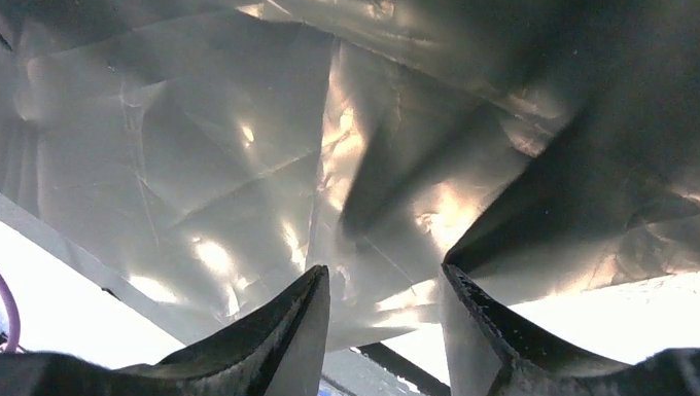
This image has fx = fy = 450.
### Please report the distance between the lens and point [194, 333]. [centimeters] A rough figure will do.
I'd say 28cm.

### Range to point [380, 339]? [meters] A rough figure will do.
Its depth is about 0.19m.

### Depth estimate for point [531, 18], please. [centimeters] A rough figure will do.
It's about 9cm away.

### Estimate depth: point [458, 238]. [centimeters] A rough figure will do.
Approximately 13cm.

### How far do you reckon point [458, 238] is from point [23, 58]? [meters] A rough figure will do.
roughly 0.18m

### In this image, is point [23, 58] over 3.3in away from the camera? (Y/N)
Y

